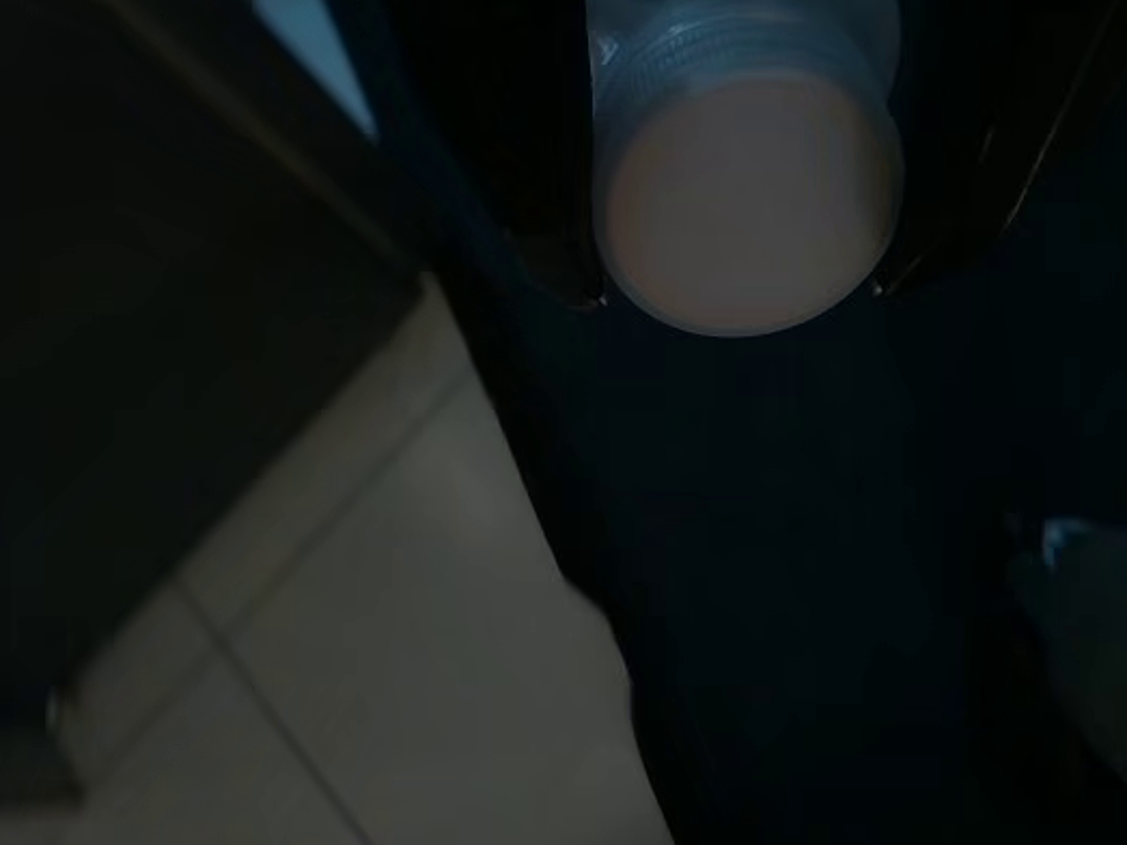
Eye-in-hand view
Any idea how wide the white cap @ column 748, row 201 is?
Answer: The white cap @ column 748, row 201: about 3.1 centimetres.
For this image, determine the depth of the translucent bottle @ column 744, row 24.
Answer: That's 7.4 centimetres.
Along the viewing direction, how far away is the white cap @ column 748, row 201?
Answer: I'd estimate 8.3 centimetres.
